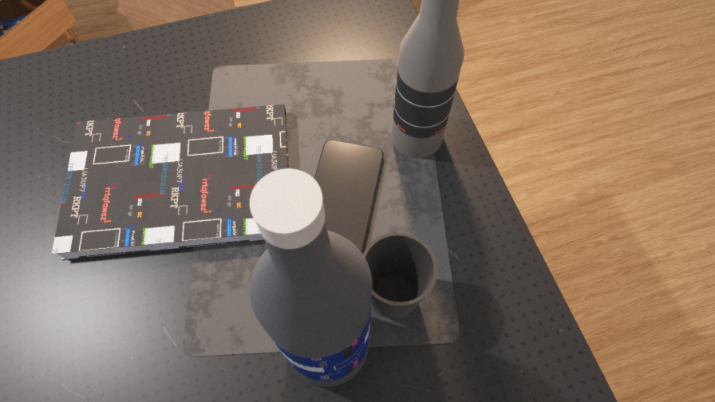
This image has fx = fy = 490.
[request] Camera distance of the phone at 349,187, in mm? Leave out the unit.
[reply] 541
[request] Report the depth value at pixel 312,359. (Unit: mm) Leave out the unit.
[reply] 325
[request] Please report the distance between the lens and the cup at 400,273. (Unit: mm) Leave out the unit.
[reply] 492
